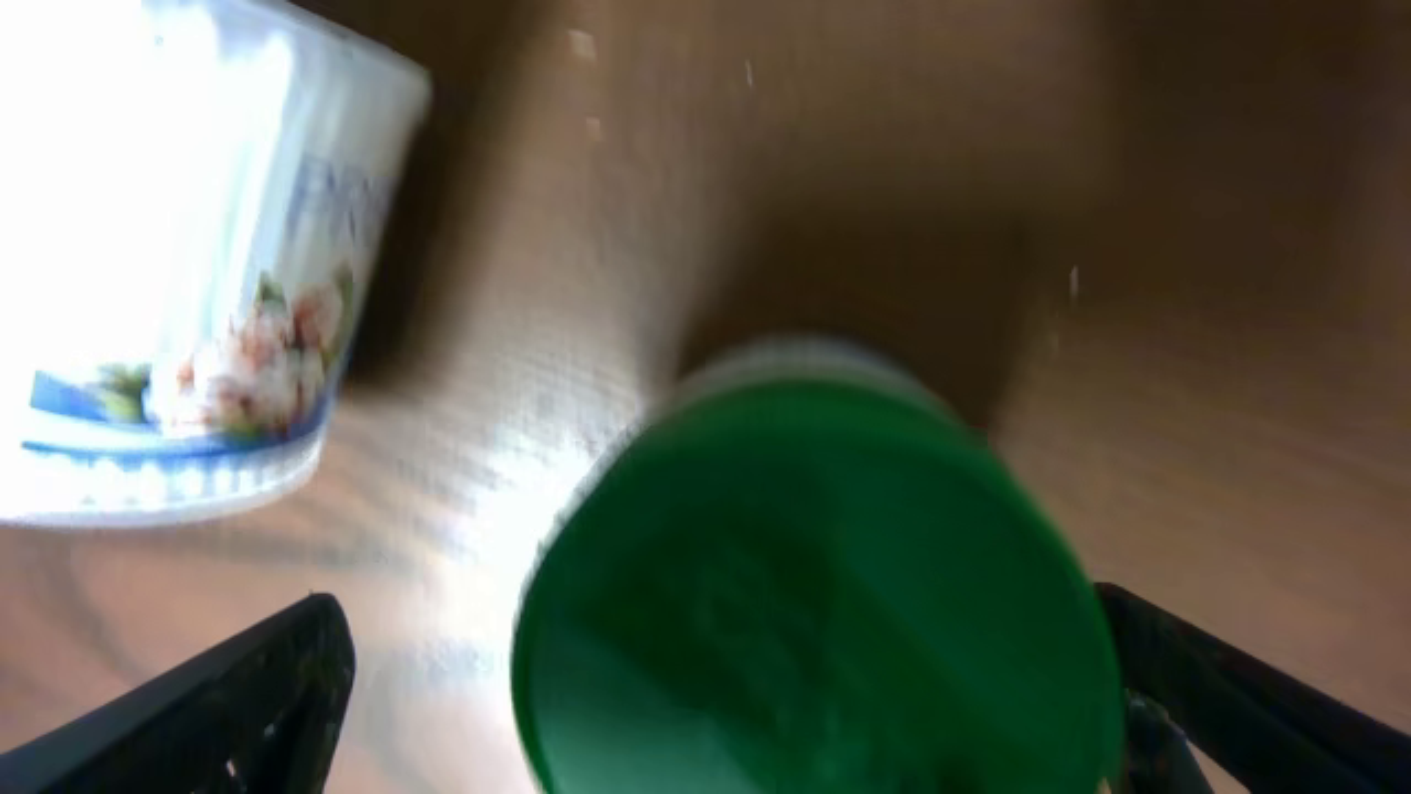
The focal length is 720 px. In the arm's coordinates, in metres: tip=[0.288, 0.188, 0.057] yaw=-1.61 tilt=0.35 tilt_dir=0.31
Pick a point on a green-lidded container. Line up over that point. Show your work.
Green-lidded container: at (816, 585)
Going straight down, the gripper lands at: (697, 656)
Error right in the picture ≈ 0.015 m
Error up in the picture ≈ 0.017 m
Picture right, in the arm's axes = (cos(yaw), sin(yaw)) = (cos(-1.61), sin(-1.61)) = (-0.039, -0.999)
Picture up, in the arm's axes = (-sin(yaw), cos(yaw)) = (0.999, -0.039)
Move = error right × picture right + error up × picture up = 0.015 × (-0.039, -0.999) + 0.017 × (0.999, -0.039) = (0.016, -0.016) m
Goal = tip + move = (0.288, 0.188) + (0.016, -0.016) = (0.304, 0.172) m
Distance to move = √(0.016² + (-0.016)²) = 0.023 m
Lined up to begin with (within 0.02 m)? 0.023 ≥ 0.02, so no
